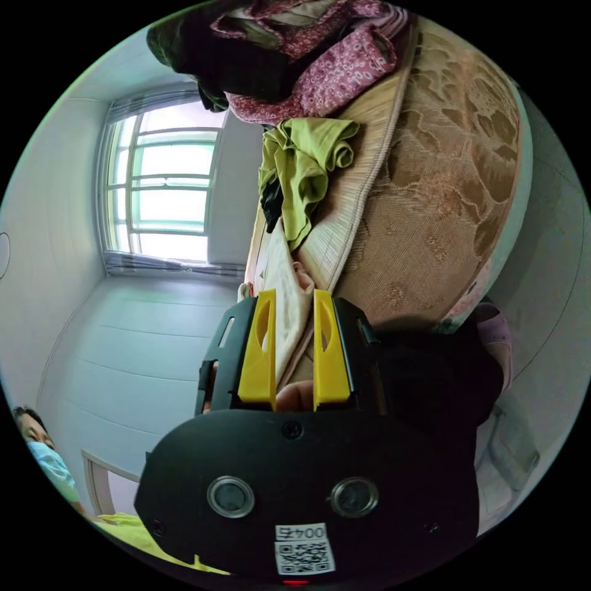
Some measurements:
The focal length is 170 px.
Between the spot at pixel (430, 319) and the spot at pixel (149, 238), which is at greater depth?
That would be the spot at pixel (149, 238).
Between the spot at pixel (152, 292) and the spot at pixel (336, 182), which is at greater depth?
That would be the spot at pixel (152, 292).
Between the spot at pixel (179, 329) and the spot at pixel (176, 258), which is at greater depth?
That would be the spot at pixel (176, 258).
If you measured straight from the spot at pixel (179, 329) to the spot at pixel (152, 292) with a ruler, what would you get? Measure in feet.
Estimated: 3.4 feet.
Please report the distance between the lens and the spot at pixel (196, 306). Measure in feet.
It's roughly 8.6 feet from the lens.
